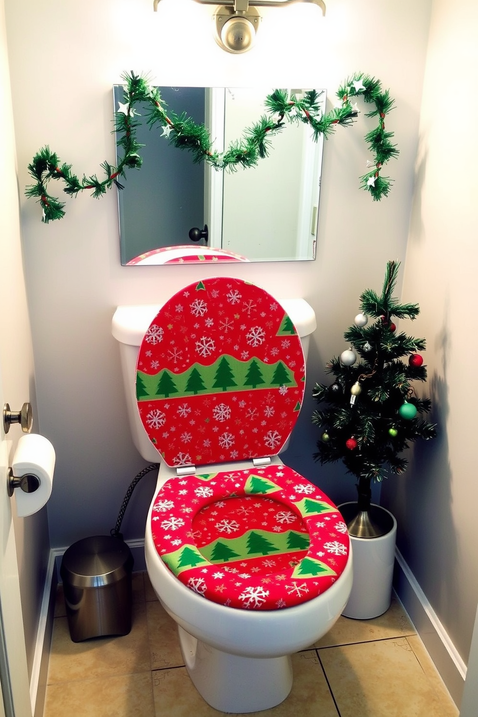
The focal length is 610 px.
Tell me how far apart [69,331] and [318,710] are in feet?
3.64

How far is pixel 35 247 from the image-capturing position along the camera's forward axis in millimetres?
1520

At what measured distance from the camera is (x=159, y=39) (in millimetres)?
1421

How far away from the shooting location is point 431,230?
158cm

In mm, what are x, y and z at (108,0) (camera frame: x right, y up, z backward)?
(-294, 804, -1380)

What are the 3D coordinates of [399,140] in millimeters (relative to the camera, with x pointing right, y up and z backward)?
(423, 576, -1624)

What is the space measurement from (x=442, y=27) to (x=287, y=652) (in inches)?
56.7

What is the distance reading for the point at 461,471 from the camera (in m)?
1.46

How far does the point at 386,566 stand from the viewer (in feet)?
5.47

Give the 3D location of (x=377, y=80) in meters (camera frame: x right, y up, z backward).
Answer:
(0.35, 0.70, -1.55)

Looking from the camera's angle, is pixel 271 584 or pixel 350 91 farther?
pixel 350 91

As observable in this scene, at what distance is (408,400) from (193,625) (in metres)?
0.76

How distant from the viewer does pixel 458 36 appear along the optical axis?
141 centimetres

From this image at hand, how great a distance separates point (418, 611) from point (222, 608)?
0.80 meters

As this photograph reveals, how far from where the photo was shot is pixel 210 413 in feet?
4.89

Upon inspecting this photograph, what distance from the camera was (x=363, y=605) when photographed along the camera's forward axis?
5.56 feet

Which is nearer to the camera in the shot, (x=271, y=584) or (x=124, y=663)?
(x=271, y=584)

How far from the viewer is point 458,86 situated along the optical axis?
4.65 ft

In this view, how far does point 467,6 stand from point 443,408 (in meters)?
0.93

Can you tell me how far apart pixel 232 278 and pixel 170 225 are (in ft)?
0.83
